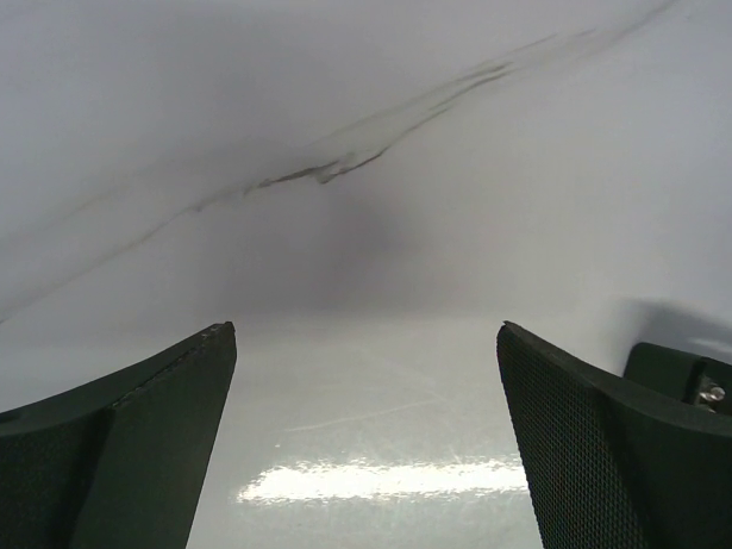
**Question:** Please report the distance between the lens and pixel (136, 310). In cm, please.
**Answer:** 17.7 cm

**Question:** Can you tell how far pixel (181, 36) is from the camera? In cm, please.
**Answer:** 17.4 cm

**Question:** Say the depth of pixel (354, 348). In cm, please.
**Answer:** 19.3 cm

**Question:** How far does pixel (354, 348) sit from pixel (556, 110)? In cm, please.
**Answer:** 13.5 cm

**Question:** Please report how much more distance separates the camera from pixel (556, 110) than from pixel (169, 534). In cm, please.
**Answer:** 9.9 cm

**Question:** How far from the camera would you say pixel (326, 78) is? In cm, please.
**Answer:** 18.4 cm

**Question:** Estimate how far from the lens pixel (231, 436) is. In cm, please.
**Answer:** 18.7 cm

